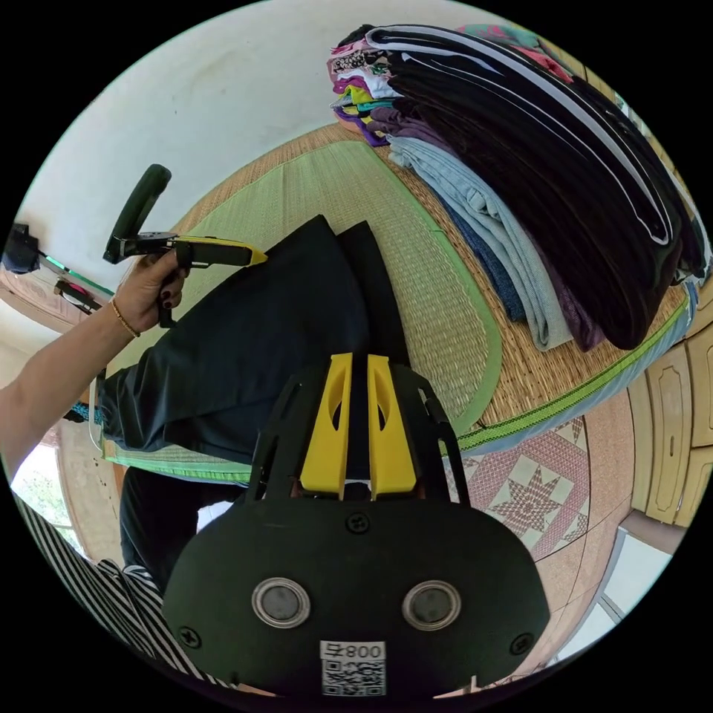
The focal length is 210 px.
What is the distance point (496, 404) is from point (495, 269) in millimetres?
135

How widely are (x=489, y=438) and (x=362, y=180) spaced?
0.447m

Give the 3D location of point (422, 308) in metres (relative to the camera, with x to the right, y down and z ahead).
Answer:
(0.066, -0.059, 0.208)

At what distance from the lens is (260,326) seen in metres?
0.248

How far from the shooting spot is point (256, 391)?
0.760ft

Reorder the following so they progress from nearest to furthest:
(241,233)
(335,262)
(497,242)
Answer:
1. (497,242)
2. (335,262)
3. (241,233)

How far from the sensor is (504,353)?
0.175 metres

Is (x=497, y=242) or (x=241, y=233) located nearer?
(x=497, y=242)

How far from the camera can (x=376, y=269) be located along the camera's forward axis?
8.92 inches

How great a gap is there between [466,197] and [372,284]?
0.505 ft

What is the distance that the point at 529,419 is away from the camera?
0.498 feet

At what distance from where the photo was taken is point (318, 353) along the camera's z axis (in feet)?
0.708

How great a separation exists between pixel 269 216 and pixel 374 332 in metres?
0.366

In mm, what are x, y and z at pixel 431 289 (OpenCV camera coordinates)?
(78, -82, 210)

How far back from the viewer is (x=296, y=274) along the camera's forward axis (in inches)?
9.87

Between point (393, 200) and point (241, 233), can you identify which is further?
point (241, 233)

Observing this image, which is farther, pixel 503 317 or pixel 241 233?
pixel 241 233

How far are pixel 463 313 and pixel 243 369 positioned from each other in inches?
10.54

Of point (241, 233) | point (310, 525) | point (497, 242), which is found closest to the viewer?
point (310, 525)

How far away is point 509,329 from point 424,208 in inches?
8.43

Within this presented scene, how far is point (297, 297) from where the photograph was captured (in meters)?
0.241

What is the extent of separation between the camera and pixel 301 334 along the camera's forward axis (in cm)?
22.8

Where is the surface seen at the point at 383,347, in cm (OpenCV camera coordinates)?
(2.4, -1.6, 20.3)
